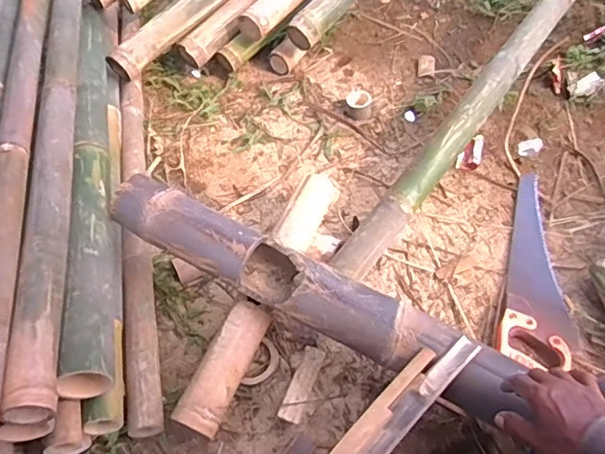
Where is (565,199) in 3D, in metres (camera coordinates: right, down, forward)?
(0.542, -0.057, 1.060)

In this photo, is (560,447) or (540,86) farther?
(540,86)

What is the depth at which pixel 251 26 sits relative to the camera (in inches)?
49.29

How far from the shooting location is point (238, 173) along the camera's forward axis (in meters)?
1.170

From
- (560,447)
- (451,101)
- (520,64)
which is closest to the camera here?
(560,447)

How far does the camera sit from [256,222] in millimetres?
1075

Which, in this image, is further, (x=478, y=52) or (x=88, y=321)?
(x=478, y=52)

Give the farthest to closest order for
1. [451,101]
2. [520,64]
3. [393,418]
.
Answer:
[451,101] > [520,64] > [393,418]

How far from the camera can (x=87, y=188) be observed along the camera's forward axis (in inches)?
33.85

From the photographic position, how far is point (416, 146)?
1184mm

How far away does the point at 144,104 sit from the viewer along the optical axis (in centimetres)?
130.7

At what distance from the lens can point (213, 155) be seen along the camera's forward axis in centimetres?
121.5

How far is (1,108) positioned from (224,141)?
48.1 centimetres

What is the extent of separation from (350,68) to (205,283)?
2.414 ft

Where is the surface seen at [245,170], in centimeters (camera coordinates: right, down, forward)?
(-13.1, -13.0, 117.6)

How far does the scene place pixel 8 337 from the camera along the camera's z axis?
624 millimetres

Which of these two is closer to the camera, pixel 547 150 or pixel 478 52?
pixel 547 150

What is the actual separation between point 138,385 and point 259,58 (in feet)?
3.032

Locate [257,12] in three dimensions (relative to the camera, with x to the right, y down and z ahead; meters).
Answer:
(-0.110, -0.518, 1.244)

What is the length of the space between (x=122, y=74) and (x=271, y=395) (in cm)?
87.4

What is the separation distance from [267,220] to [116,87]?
20.45 inches

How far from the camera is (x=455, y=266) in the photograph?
97.3cm

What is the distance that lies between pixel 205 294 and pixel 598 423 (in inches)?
25.84
